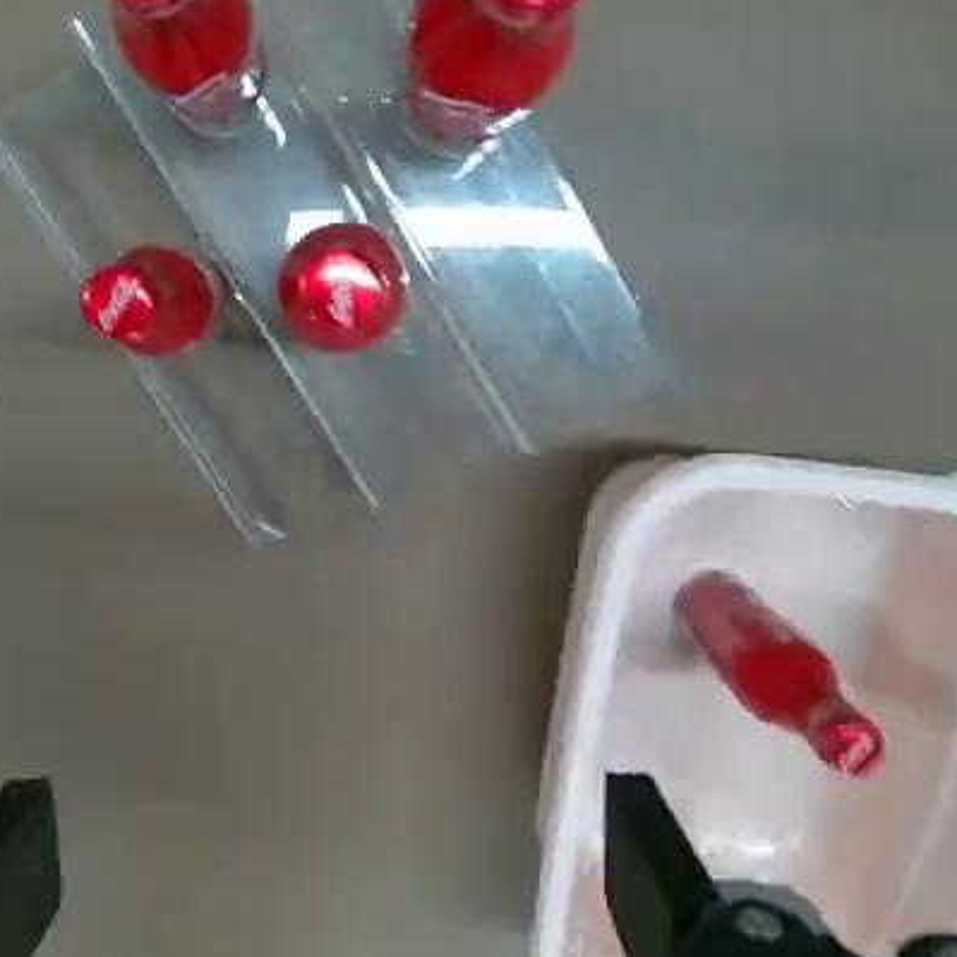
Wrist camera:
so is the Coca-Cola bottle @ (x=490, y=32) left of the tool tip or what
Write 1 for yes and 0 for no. 0
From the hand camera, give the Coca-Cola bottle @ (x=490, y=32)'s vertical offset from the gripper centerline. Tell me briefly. 16.0 centimetres up in the wrist view.
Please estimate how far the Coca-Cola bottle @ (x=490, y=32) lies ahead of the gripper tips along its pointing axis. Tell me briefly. Around 12.1 centimetres forward.
